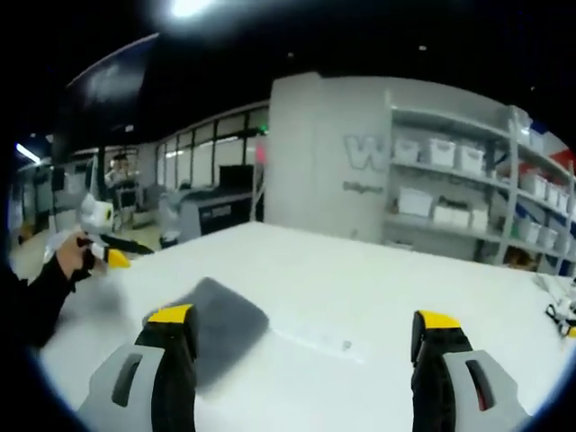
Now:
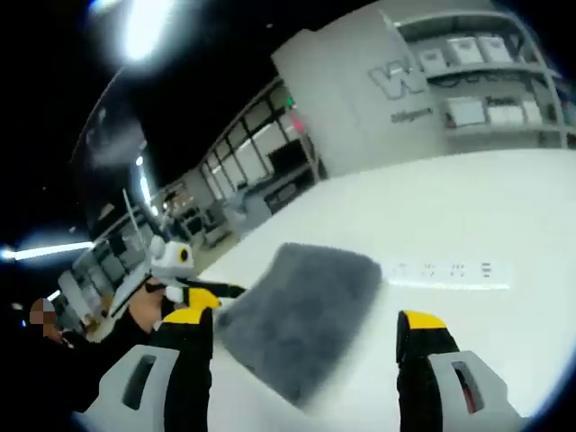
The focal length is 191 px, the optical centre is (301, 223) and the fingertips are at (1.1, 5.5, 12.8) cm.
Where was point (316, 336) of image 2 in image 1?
[215, 352]
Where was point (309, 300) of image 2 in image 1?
[215, 326]
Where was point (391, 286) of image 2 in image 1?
[273, 335]
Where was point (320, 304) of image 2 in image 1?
[222, 332]
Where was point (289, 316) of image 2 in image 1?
[200, 332]
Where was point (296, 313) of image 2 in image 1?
[206, 332]
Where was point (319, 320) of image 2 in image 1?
[218, 342]
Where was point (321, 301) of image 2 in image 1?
[223, 330]
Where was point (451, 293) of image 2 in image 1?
[316, 353]
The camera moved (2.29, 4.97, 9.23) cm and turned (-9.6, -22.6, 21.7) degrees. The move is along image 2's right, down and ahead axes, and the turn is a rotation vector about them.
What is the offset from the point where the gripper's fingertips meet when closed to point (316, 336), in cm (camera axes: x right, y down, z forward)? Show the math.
Same point in image 1: (215, 352)
Lens distortion: too large to triangulate
Depth ≈ 16.1 cm
Right of the camera ≈ 1.5 cm
Down from the camera ≈ 10.8 cm
Offset = (right, down, depth) − fingertips = (1.5, 10.8, 16.1) − (1.1, 5.5, 12.8) = (0.4, 5.3, 3.3) cm
Between the fingers? no
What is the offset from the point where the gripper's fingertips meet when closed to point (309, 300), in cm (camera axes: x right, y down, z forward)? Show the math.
Same point in image 1: (215, 326)
Lens distortion: too large to triangulate
Depth ≈ 20.4 cm
Right of the camera ≈ 0.9 cm
Down from the camera ≈ 8.6 cm
Offset = (right, down, depth) − fingertips = (0.9, 8.6, 20.4) − (1.1, 5.5, 12.8) = (-0.2, 3.1, 7.6) cm
Between the fingers? no
